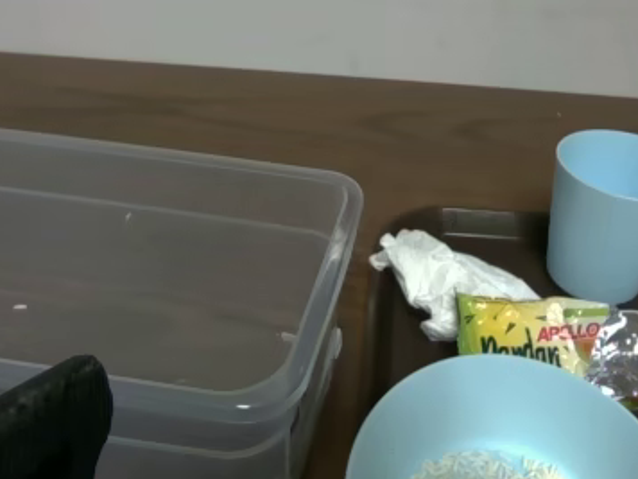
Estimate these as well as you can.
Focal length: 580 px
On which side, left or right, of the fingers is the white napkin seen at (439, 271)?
Right.
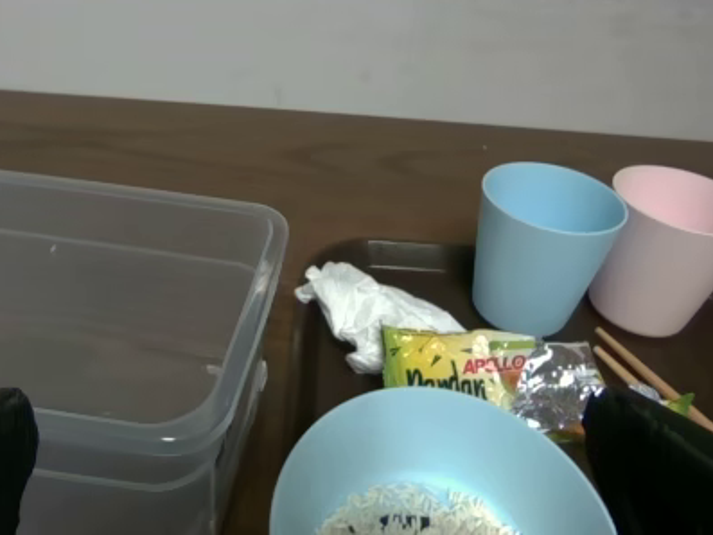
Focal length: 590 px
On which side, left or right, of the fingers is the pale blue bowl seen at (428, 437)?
Right.
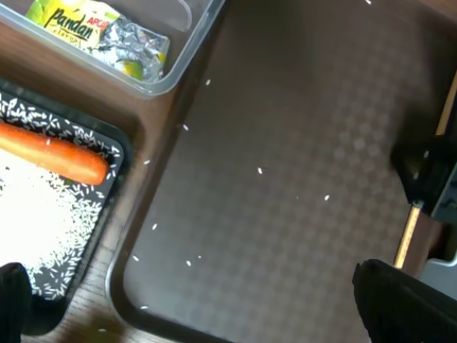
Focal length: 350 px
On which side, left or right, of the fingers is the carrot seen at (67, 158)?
Left.
